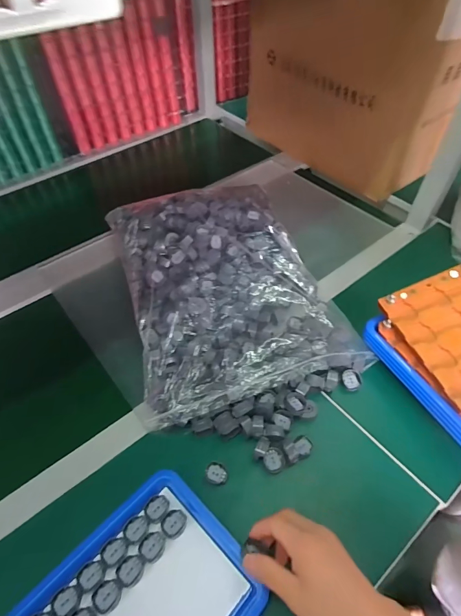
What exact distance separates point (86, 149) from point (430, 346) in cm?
92.7

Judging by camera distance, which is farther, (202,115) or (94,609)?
(202,115)

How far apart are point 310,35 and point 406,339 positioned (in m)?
0.635

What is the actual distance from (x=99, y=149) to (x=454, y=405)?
989 millimetres

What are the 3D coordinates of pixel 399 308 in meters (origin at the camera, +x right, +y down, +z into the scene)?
(0.241, 0.001, 0.520)

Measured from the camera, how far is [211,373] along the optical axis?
1.649 feet

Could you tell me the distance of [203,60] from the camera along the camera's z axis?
1006mm

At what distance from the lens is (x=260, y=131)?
3.364 ft

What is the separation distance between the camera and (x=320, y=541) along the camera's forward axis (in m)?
0.344

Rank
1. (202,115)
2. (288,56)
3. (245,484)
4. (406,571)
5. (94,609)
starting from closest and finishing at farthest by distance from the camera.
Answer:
(94,609) < (245,484) < (288,56) < (406,571) < (202,115)

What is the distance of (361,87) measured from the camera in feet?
2.302

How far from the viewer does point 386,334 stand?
0.520 metres

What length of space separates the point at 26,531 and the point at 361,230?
0.784 metres

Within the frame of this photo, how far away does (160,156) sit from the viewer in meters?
1.085

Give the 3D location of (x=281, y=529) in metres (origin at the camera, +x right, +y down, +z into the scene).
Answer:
(0.051, 0.218, 0.356)

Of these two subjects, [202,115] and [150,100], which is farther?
[202,115]

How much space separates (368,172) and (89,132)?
0.697 m

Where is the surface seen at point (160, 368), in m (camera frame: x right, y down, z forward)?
(-0.096, 0.083, 0.495)

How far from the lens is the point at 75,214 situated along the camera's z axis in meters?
1.083

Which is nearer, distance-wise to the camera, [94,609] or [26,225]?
[94,609]

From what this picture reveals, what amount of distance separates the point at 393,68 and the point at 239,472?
71.1cm

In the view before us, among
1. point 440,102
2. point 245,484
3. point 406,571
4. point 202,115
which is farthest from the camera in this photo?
point 202,115

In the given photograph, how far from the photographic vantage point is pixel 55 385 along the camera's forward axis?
95.8 centimetres
